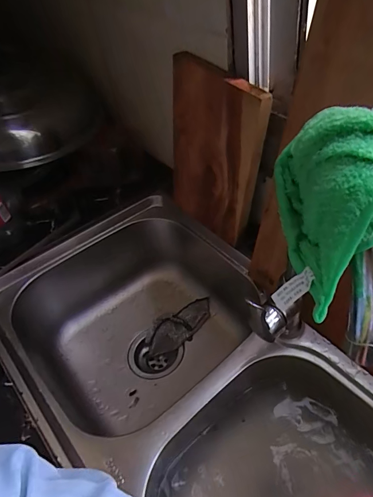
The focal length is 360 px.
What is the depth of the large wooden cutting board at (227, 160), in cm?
59.8
